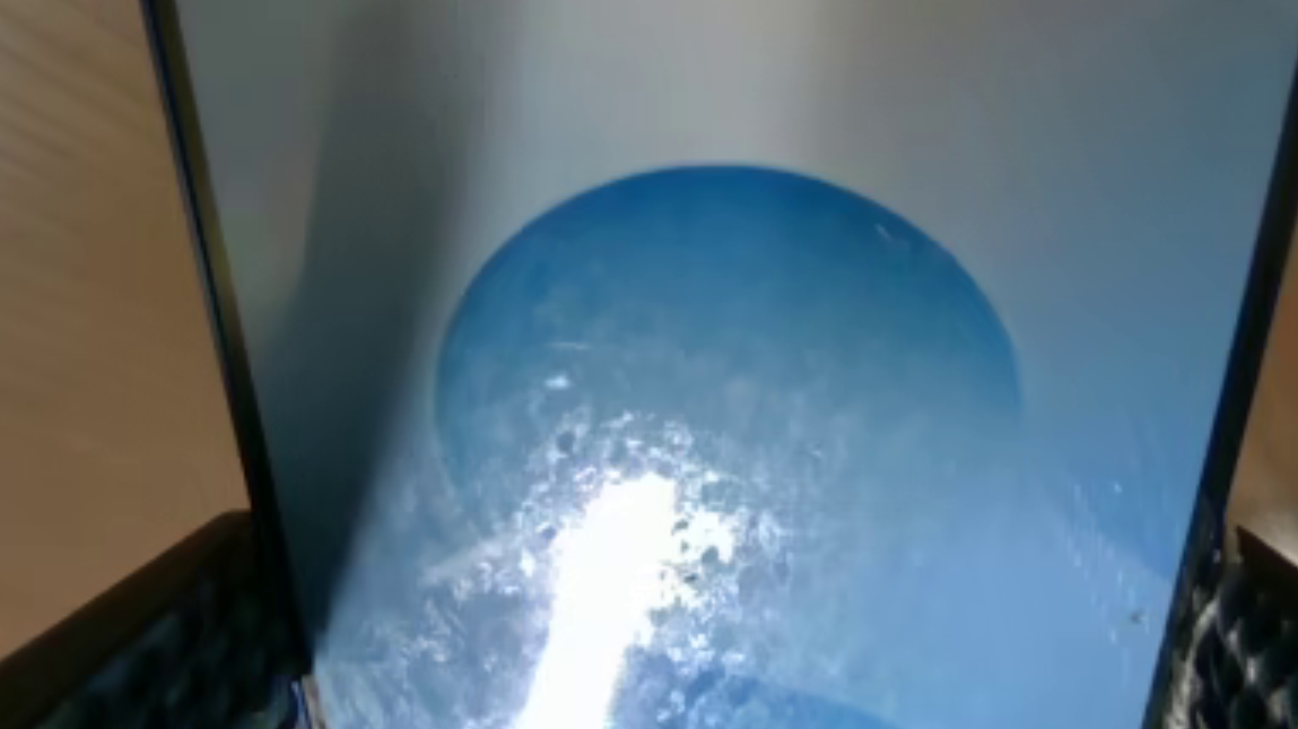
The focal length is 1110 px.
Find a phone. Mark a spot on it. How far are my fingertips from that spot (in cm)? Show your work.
Where the fingertips would meet: at (736, 591), depth ~ 9.5 cm
Phone: at (743, 49), depth ~ 6.8 cm
Forward = object depth - fingertip depth = 6.8 - 9.5 = -2.7 cm
Right of the fingertips ~ 0.1 cm
Down from the fingertips ~ -4.3 cm
Total distance = sqrt(forward**2 + right**2 + down**2) = sqrt((-2.7)**2 + 0.1**2 + (-4.3)**2) = 5.1 cm
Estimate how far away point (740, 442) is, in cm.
7.9
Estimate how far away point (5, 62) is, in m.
0.111
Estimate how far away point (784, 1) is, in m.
0.067
